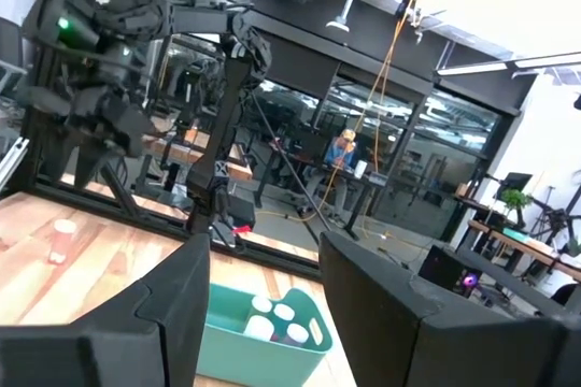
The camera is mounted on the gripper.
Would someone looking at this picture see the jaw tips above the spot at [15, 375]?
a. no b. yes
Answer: b
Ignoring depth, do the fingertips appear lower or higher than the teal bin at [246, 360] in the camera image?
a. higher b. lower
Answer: a
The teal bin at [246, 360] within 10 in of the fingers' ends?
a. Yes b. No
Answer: b
